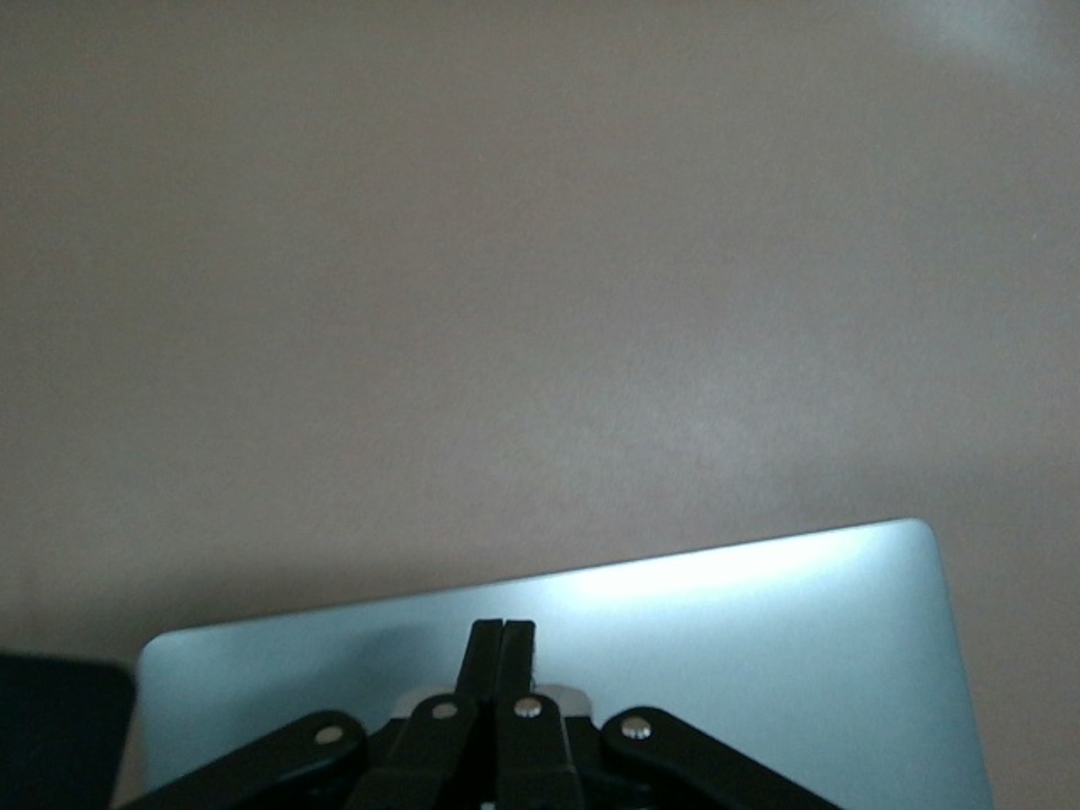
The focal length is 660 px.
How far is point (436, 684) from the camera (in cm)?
23.4
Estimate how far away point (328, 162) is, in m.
0.268
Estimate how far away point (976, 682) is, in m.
0.265
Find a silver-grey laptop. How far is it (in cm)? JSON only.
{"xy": [807, 650], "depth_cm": 25.3}
